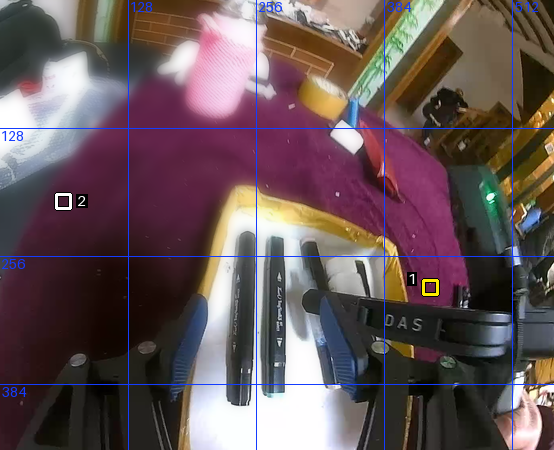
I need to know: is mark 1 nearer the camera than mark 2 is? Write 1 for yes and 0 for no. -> 0
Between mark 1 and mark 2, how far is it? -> My estimate is 48.0 cm.
